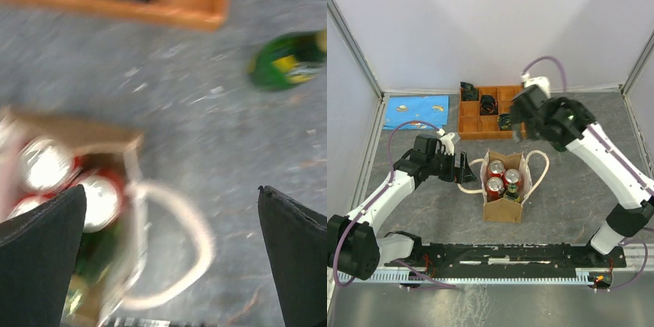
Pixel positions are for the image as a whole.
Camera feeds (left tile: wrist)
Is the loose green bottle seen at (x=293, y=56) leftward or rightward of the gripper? Right
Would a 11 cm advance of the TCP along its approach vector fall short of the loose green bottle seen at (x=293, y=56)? Yes
